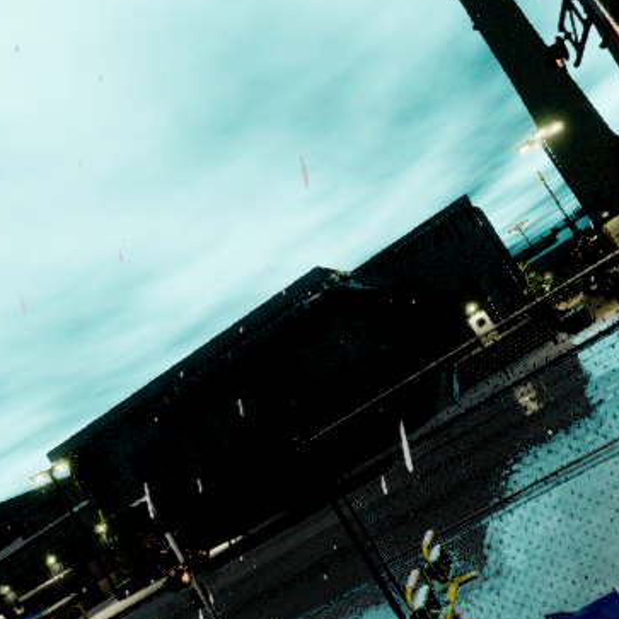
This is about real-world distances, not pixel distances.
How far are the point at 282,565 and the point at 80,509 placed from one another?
3756 centimetres

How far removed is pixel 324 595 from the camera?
12173mm

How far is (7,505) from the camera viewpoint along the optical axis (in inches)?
2805

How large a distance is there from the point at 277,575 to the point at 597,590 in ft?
44.8

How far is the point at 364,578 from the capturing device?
11575mm

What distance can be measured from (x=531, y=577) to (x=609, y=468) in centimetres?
275

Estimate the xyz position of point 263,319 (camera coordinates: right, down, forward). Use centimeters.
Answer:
(-236, 72, 3263)

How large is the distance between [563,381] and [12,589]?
5423 centimetres

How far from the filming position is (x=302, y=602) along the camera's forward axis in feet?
41.8

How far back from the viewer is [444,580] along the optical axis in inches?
174

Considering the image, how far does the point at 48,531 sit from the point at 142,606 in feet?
81.9

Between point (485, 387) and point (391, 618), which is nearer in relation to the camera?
point (391, 618)

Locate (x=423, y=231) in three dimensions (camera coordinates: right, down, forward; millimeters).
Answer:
(12953, -8417, 58943)

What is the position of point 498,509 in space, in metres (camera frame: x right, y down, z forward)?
(3.88, 4.07, 10.42)

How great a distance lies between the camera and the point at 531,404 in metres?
18.1

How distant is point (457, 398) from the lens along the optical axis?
3052 centimetres

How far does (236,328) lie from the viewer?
3293cm

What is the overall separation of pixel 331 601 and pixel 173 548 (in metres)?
3.37

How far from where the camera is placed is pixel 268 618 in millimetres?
13307
